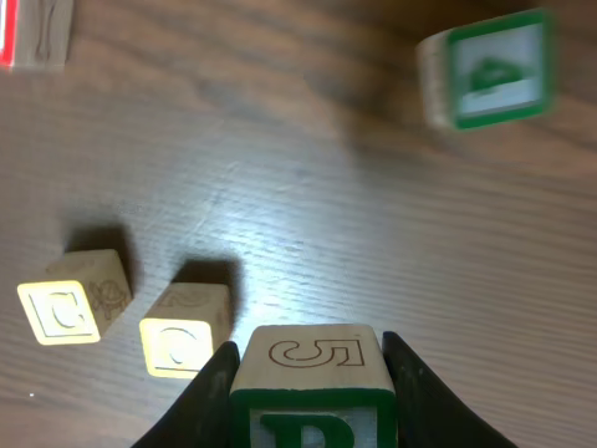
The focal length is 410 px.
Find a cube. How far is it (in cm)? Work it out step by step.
Position in the image: (312, 390)
Edges: (233, 386), (392, 386)
Size in the image = 392 - 233 = 159 px
Physical size ~ 2.9 cm
Distance = focal length * physical size / size in the image = 410 * 2.9 / 159 = 7.5 cm
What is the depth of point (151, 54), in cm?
15.7
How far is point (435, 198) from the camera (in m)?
0.166
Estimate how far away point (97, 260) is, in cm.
17.9
